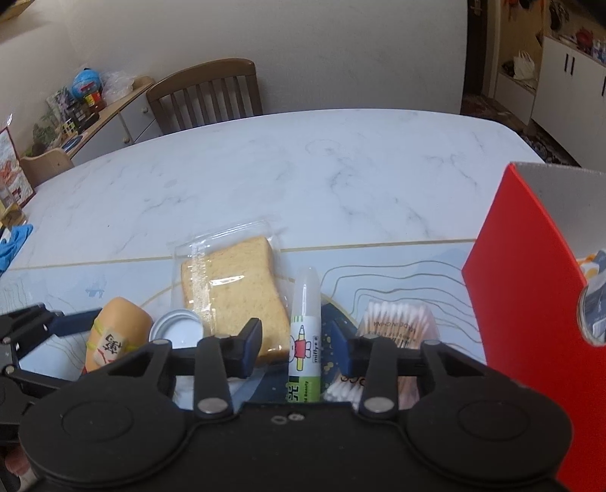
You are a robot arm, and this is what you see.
Does pixel (x=497, y=78) sit beyond the 400 centimeters mark from the camera? Reply YES or NO.
NO

What's the difference between how far pixel (x=213, y=33) is and how far pixel (x=239, y=274) is from the camera? A rough figure will do. Answer in a sentence.
Taking pixel (x=239, y=274) as the reference, pixel (x=213, y=33) is farther away by 55 centimeters.

farther from camera: pixel (x=431, y=378) or pixel (x=463, y=247)? Answer in a sentence.
Of pixel (x=431, y=378) and pixel (x=463, y=247), the more distant from the viewpoint is pixel (x=463, y=247).

depth from camera for pixel (x=100, y=364)
A rough figure will do. Answer in a sentence.
Seen from the camera, pixel (x=100, y=364) lies at a depth of 15 centimeters.

distance camera pixel (x=267, y=364)
A rough figure will do. Answer in a sentence.
The scene depth at pixel (x=267, y=364) is 18 centimeters.

